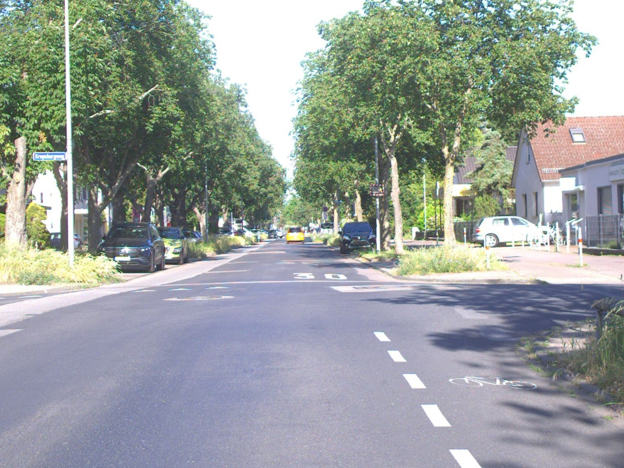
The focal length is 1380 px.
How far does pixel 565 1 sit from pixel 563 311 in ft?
62.8

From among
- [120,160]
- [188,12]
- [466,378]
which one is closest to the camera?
[466,378]

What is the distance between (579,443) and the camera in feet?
30.2

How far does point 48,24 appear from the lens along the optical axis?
4135cm

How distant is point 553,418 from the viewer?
10.3 m

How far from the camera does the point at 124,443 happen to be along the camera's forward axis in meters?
9.06

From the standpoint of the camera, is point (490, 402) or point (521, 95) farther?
point (521, 95)

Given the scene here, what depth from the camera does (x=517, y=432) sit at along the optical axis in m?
9.68

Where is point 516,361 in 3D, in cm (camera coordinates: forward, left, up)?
(1416, -210, -130)

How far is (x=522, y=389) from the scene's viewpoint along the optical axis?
39.3ft

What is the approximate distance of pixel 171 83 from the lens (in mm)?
50399

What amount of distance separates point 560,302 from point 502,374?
803 centimetres

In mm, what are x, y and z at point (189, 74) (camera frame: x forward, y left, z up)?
(53583, 4770, 6141)

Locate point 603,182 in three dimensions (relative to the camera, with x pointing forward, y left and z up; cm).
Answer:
(5772, -1220, 213)

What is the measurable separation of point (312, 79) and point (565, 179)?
47.5 ft

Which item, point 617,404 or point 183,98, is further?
point 183,98

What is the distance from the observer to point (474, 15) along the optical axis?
34.8 m

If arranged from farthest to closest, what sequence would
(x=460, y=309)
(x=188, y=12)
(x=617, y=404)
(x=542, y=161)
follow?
(x=542, y=161), (x=188, y=12), (x=460, y=309), (x=617, y=404)

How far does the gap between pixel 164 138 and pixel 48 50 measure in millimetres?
16227

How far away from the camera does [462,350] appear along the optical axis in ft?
48.7

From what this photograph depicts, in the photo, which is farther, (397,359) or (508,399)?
(397,359)

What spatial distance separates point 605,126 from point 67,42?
3970 centimetres

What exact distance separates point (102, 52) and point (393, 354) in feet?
83.4
